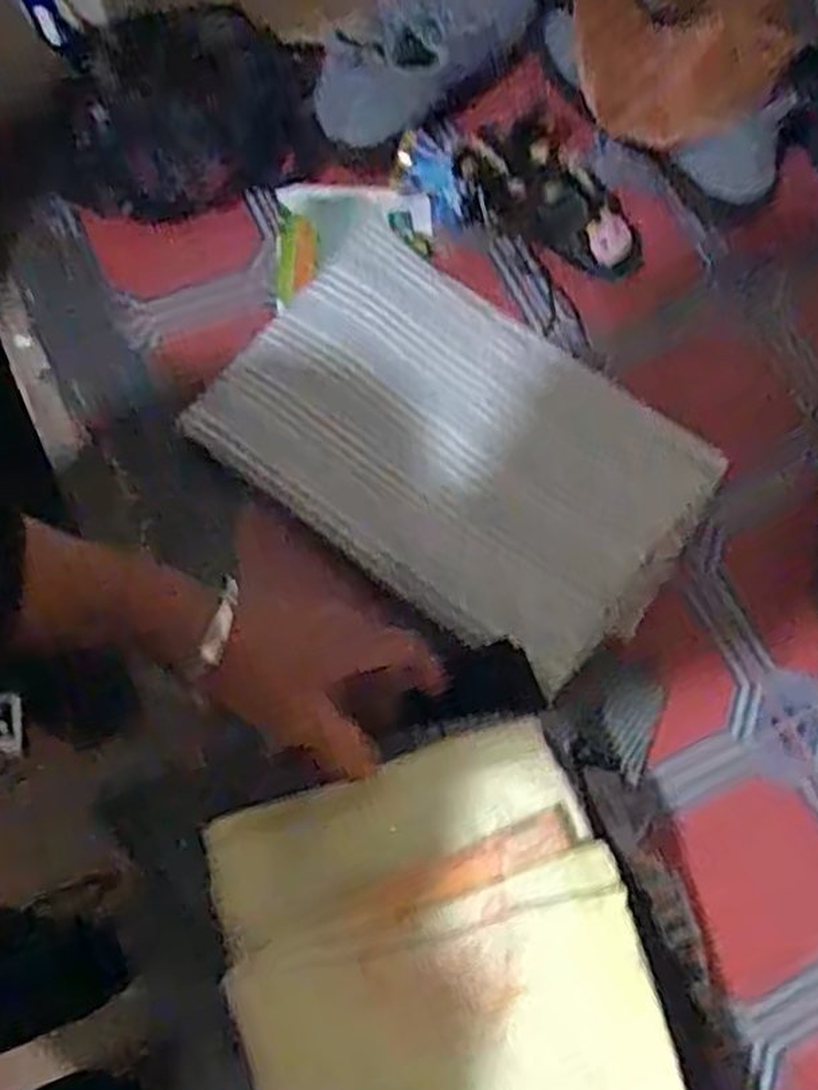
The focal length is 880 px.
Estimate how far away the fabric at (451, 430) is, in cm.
66.2
